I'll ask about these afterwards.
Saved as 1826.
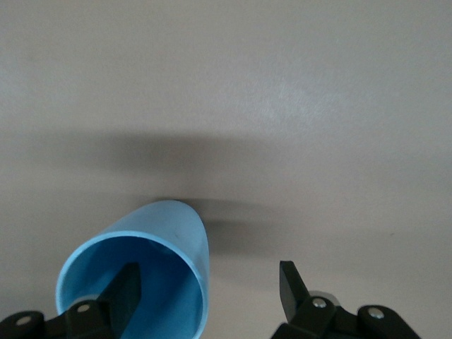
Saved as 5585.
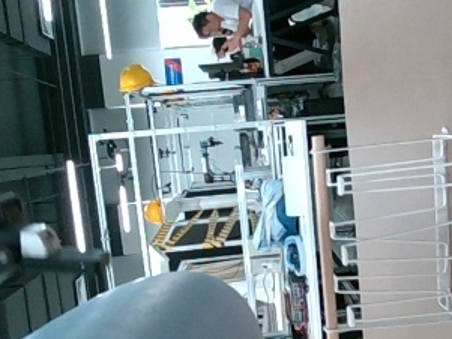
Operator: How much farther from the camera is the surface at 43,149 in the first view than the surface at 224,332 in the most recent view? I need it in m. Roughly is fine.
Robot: 0.07 metres
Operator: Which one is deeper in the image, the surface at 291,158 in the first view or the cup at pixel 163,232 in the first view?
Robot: The surface at 291,158 in the first view
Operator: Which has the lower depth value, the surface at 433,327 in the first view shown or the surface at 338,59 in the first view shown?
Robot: The surface at 338,59 in the first view shown
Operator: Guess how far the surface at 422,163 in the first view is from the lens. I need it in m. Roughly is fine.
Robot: Roughly 0.22 metres
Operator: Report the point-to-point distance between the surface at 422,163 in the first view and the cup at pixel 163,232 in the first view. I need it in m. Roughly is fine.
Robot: Roughly 0.21 metres
